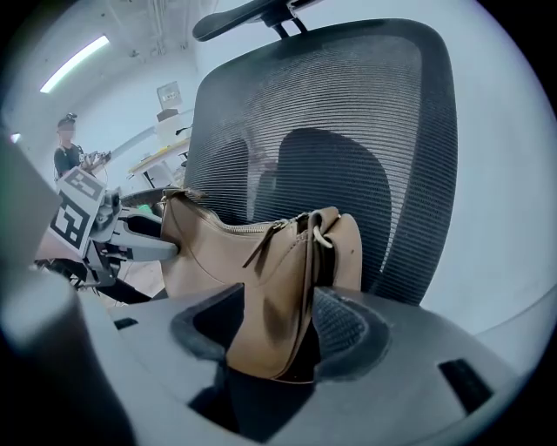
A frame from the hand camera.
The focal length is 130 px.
pixel x=240, y=310 camera depth = 8.1 cm
pixel x=341, y=234 camera depth = 8.6 cm
pixel x=269, y=118 camera depth = 15.8 cm
pixel x=292, y=107 camera depth = 14.1 cm
pixel x=267, y=293 camera depth = 10.3 cm
pixel x=204, y=273 camera depth = 14.0 cm
depth reading for pixel x=386, y=195 = 10.2 cm
